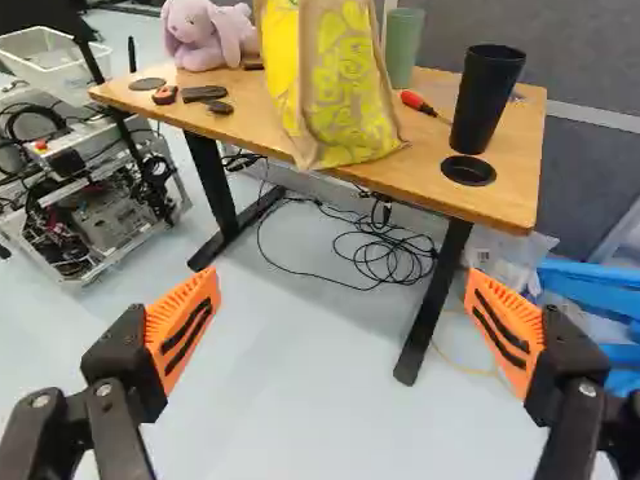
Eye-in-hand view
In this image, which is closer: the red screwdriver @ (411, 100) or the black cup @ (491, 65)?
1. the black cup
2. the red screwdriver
1
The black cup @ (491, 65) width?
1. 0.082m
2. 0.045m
1
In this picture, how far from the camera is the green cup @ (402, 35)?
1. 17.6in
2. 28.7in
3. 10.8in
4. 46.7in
2
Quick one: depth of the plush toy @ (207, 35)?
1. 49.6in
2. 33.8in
2
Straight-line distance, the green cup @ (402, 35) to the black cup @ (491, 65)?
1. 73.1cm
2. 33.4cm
2
